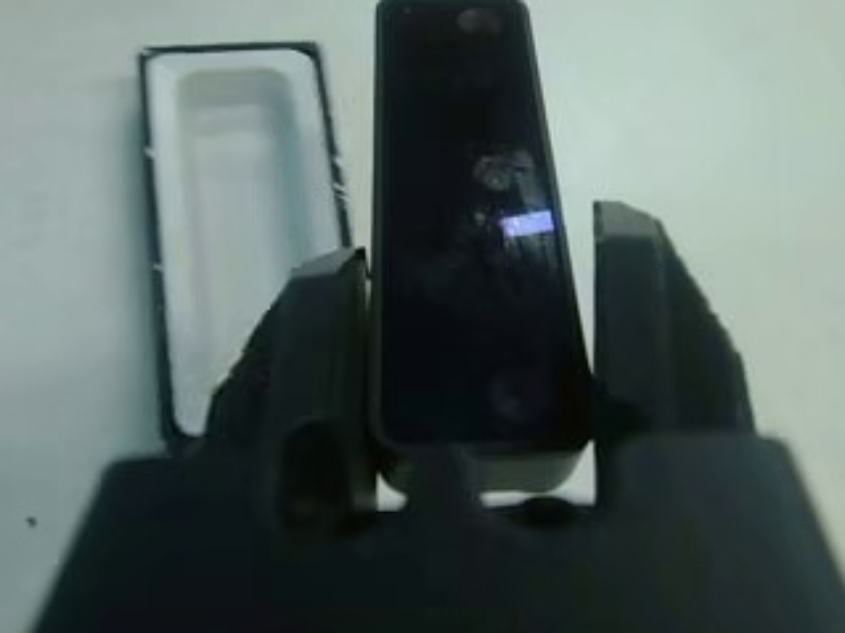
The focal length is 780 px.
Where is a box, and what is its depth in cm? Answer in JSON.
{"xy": [231, 210], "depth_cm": 21.3}
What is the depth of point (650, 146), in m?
0.255
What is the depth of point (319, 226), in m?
0.201
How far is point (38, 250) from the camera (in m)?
0.206
